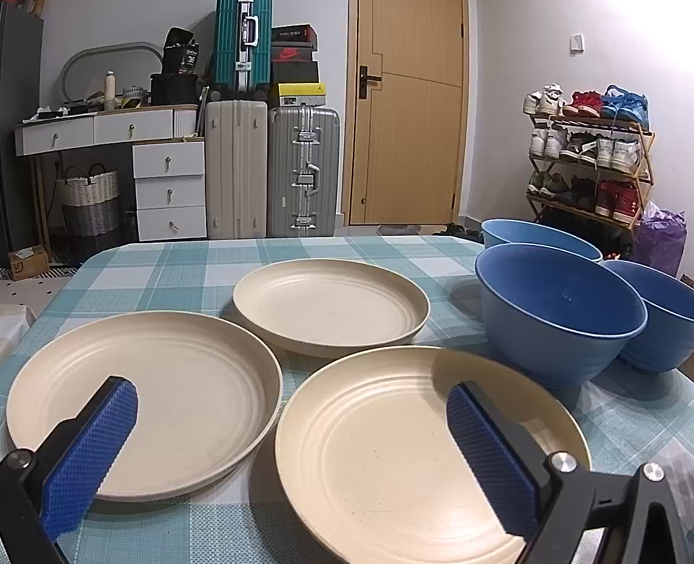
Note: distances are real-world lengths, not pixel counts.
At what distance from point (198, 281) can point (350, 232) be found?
2.509m

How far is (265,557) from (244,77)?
225.8cm

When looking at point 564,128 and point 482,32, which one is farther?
point 482,32

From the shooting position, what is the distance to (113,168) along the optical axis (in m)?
2.025

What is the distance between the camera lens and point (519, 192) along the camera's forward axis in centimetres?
275.2

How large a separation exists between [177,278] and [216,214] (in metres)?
1.676

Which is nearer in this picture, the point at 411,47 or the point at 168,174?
the point at 168,174

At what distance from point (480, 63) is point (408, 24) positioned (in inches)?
32.40

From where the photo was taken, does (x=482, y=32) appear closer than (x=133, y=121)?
No

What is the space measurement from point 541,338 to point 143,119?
6.945ft

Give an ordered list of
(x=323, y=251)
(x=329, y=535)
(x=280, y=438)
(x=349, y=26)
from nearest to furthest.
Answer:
(x=329, y=535)
(x=280, y=438)
(x=323, y=251)
(x=349, y=26)

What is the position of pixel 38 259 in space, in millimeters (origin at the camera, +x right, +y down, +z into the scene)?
(-1772, -118, 1604)

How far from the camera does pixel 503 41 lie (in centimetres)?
258.8

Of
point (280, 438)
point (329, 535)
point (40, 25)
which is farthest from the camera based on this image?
point (40, 25)

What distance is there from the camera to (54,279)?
1.599m

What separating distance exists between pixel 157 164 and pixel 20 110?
43.74 inches

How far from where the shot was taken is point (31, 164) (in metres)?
1.638

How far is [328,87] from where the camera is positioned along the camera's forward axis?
2.641m

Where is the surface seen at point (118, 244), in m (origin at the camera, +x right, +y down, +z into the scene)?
(-1.406, -0.232, 1.981)

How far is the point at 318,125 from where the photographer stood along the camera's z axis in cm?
204.2

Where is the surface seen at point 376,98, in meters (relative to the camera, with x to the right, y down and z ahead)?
(0.283, -1.499, 2.801)

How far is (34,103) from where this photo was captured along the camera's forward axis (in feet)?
5.405

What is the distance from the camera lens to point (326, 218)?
2303 millimetres
